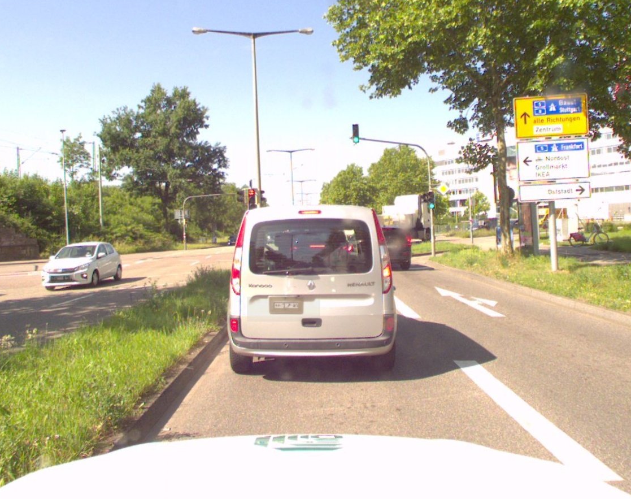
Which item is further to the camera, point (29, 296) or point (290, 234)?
point (29, 296)

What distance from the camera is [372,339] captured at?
217 inches

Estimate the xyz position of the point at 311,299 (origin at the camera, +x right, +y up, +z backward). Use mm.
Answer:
(-57, -480, -5461)

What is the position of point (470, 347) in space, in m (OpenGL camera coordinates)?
(1.90, -1.18, -6.93)

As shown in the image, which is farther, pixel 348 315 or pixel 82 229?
pixel 82 229

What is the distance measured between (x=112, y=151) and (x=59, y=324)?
6898 cm

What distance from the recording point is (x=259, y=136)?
23.9 m

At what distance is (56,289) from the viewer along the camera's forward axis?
1781 centimetres

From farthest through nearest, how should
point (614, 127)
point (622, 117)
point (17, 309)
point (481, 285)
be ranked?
point (614, 127) → point (622, 117) → point (481, 285) → point (17, 309)

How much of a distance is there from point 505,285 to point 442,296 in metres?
2.48

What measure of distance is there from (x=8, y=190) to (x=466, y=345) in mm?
45342

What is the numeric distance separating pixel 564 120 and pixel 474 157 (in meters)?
4.17

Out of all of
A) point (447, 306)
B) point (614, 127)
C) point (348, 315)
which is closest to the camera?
point (348, 315)

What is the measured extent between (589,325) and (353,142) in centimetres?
1651

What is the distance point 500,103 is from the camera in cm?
2330

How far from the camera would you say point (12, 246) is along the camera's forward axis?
40.6 meters

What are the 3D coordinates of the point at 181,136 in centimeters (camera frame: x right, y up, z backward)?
(-1855, 1529, -7354)

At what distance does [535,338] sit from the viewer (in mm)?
7529

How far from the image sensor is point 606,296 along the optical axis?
1010cm

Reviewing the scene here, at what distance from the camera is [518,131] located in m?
15.6

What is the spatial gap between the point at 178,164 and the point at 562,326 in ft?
230

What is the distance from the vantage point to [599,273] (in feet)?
44.5
